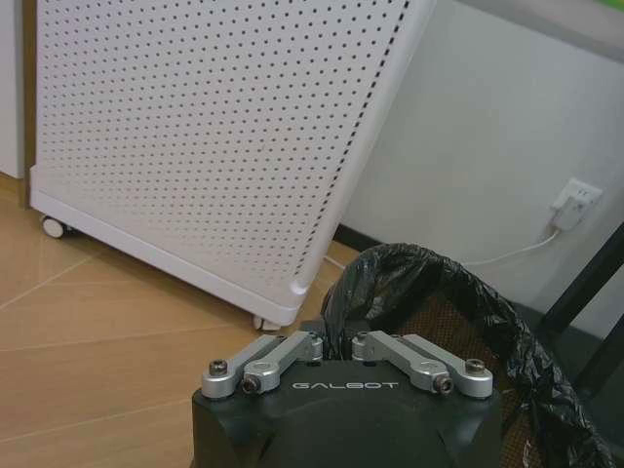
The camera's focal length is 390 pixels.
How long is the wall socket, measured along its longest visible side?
4.8 in
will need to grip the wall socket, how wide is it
2.9 in
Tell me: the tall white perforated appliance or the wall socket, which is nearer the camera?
the tall white perforated appliance
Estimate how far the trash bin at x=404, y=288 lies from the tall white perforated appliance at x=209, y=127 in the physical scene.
16.4 in
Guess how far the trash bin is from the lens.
11.5 in
